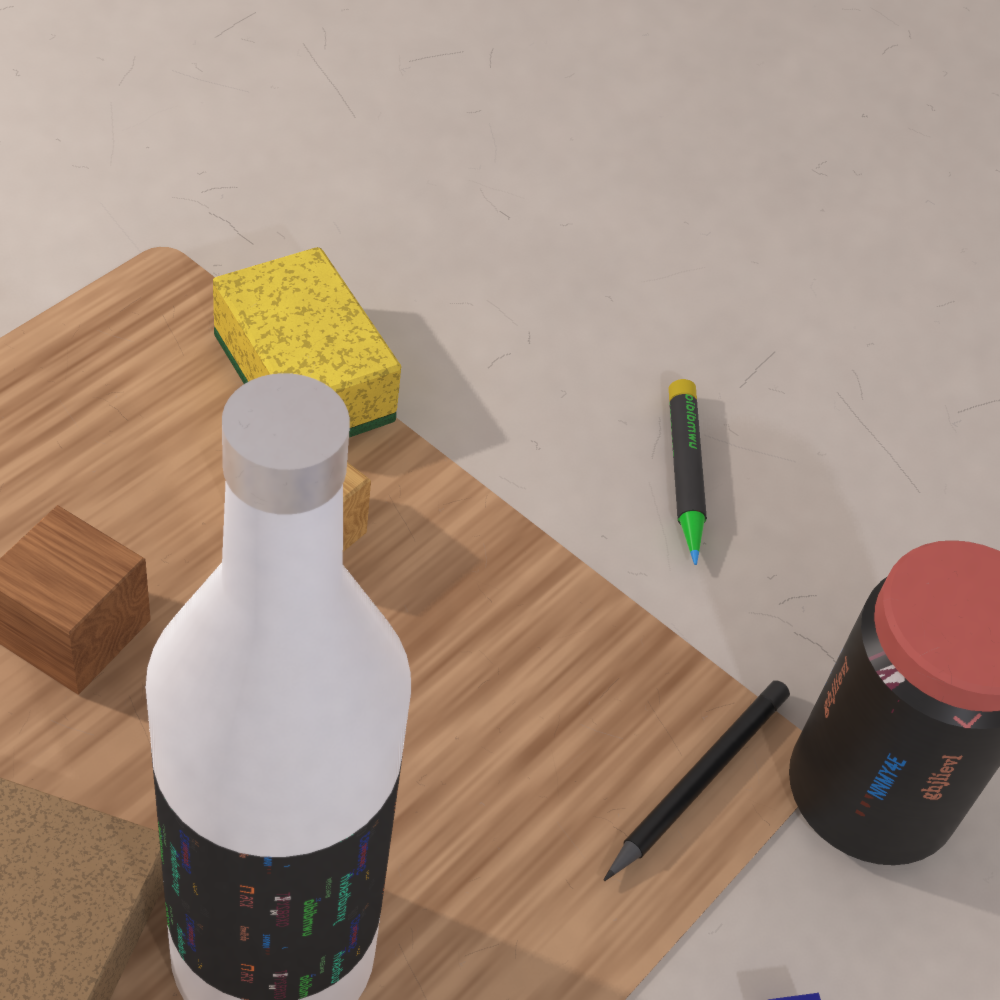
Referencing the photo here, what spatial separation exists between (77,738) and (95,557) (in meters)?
0.073

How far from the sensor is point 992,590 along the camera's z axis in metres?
0.611

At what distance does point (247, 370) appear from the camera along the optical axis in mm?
792

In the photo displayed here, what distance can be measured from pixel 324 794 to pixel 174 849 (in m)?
0.076

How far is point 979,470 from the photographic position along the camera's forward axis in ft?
2.717

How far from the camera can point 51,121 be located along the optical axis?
0.908 m

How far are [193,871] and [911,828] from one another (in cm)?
28.6

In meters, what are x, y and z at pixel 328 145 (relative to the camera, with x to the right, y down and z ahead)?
(-0.093, -0.192, 0.921)

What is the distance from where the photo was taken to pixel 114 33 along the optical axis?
0.959 m

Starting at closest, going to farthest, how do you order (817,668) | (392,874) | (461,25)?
(392,874) → (817,668) → (461,25)

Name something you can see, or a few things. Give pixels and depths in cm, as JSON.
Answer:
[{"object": "block", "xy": [71, 598], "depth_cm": 66.7}, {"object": "bottle", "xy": [277, 723], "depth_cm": 45.6}]

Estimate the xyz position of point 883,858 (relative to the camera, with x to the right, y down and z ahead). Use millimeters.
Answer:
(152, 142, 676)

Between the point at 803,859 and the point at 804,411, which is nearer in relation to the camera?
the point at 803,859

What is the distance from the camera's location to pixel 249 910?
1.724 feet

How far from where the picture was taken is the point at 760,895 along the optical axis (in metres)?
0.674

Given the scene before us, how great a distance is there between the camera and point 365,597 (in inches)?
18.70

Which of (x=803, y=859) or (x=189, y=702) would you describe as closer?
(x=189, y=702)

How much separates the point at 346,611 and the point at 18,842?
0.765 ft
